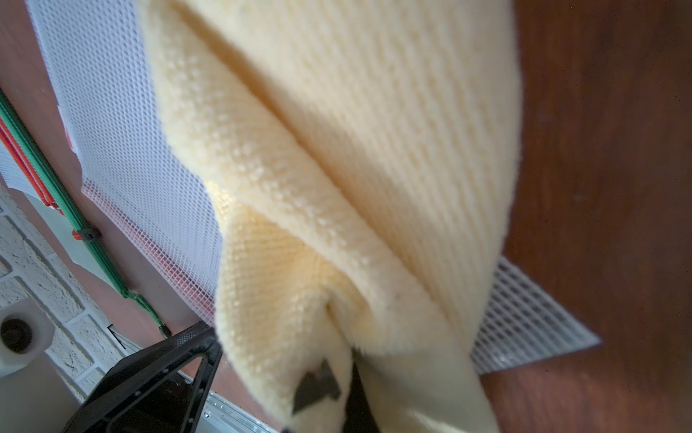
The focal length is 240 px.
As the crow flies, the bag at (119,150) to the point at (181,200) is 5.0 centimeters.
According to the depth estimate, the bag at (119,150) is 13.7 centimeters from the camera.
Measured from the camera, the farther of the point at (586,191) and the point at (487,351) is the point at (487,351).
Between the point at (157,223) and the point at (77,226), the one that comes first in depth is the point at (157,223).
